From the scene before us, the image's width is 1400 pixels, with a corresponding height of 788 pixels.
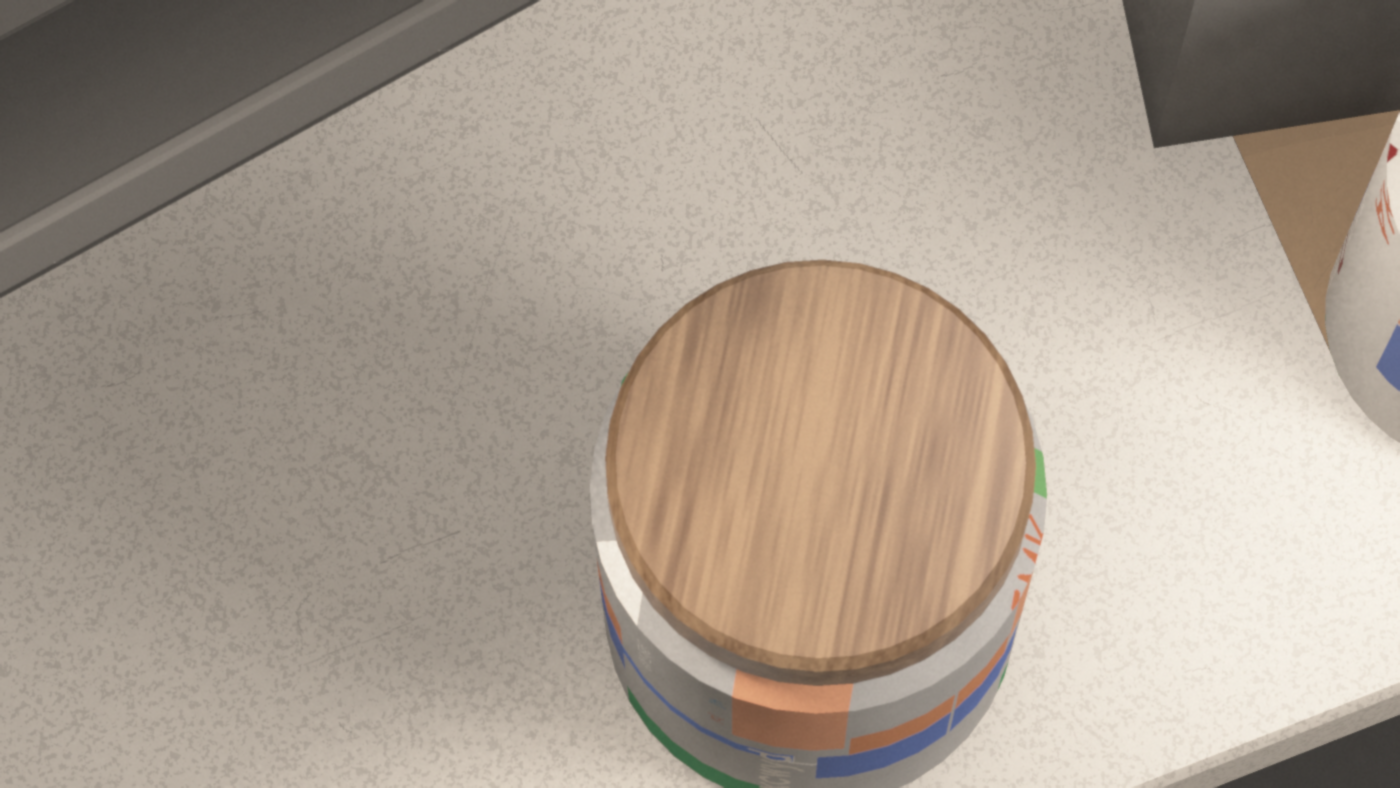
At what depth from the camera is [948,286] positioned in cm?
83.1

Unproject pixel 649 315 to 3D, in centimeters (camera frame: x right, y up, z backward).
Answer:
(-1.1, 1.7, -83.0)

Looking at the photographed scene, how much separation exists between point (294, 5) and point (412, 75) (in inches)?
5.73

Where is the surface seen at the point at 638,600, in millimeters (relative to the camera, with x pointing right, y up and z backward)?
(-11, -38, -716)

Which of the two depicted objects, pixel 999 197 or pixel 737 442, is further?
pixel 999 197

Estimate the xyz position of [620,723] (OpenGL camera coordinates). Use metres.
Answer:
(-0.016, -0.068, -0.802)

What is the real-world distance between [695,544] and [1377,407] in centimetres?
17.8

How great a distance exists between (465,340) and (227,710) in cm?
9.4

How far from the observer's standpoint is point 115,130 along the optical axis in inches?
26.48

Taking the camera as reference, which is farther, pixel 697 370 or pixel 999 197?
pixel 999 197

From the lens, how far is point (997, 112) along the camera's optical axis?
84.4 cm

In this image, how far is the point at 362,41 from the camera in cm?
64.5

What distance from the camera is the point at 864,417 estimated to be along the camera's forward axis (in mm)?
708

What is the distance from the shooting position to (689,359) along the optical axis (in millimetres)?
712

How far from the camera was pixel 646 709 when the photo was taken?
778 millimetres

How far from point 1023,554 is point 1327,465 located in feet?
0.409

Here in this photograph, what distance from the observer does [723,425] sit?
2.322 ft

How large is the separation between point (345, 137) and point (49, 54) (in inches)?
3.27

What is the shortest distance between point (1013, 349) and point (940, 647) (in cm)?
13.5

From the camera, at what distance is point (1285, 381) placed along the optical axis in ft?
2.703

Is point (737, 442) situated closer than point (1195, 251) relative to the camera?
Yes
